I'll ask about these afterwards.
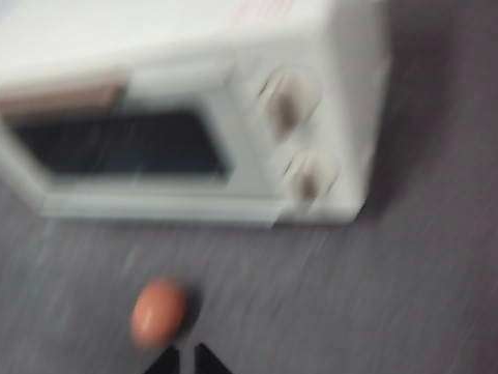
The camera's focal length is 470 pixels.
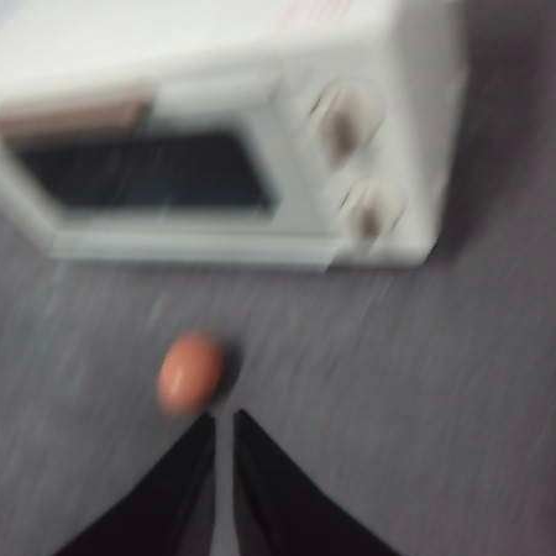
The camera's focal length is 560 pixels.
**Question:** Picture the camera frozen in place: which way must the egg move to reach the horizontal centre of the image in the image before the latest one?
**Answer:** right

